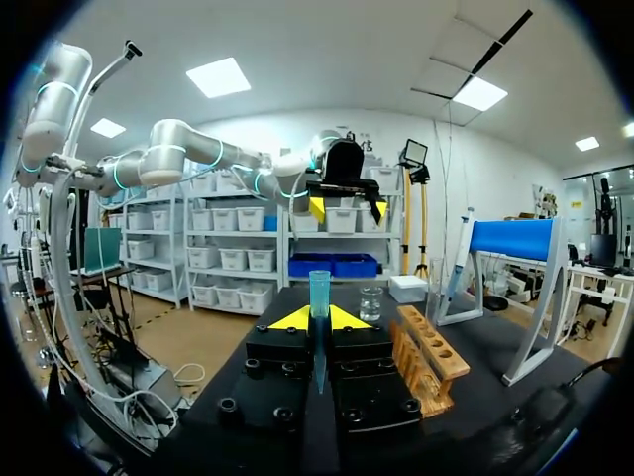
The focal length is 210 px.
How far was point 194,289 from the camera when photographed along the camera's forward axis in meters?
2.015

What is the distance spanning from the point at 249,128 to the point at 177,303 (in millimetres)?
2497

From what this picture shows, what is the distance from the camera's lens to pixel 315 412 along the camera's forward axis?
0.684ft

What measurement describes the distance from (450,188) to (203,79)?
10.963 ft

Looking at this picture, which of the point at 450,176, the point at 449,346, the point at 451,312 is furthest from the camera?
the point at 450,176

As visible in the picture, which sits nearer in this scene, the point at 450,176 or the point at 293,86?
the point at 293,86

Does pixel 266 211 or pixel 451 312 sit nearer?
pixel 451 312

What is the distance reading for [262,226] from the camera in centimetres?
200.5

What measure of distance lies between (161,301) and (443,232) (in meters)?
3.895

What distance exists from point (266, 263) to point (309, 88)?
2054 millimetres

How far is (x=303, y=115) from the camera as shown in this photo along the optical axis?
2500mm

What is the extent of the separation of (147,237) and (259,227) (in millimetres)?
2309

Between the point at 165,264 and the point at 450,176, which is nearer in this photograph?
the point at 165,264

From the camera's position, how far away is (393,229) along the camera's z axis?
2.317 m

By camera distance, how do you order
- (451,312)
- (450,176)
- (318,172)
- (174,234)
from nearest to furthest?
(318,172) < (451,312) < (174,234) < (450,176)

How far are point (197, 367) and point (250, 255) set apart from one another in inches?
49.16

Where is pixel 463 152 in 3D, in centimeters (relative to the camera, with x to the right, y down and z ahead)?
(210.6, -119.0, 242.2)

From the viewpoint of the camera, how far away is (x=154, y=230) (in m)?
2.031

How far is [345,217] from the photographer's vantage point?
1.894 m

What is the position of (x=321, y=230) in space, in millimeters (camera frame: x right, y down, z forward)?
(0, -19, 2137)

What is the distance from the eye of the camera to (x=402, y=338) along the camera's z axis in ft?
0.968

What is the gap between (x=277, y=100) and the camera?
2276 millimetres

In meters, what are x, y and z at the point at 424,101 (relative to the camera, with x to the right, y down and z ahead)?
(1.327, -1.681, 2.069)
